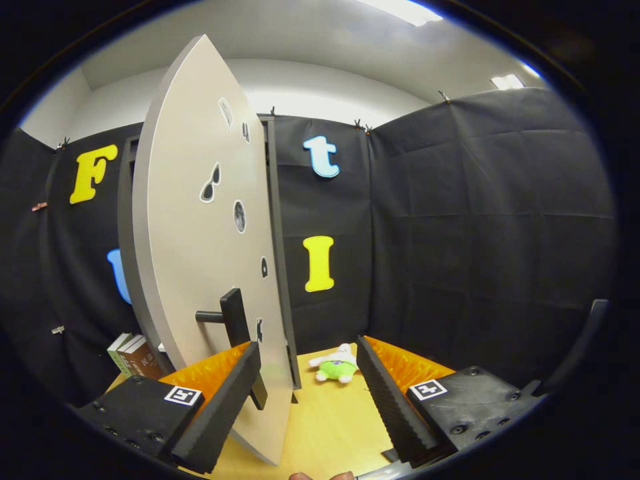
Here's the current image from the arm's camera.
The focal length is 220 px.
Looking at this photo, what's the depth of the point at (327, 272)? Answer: 1.3 metres.
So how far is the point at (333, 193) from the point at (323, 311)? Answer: 0.8 metres.
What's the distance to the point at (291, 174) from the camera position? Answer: 1.2 metres.
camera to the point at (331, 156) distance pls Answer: 1.3 metres.
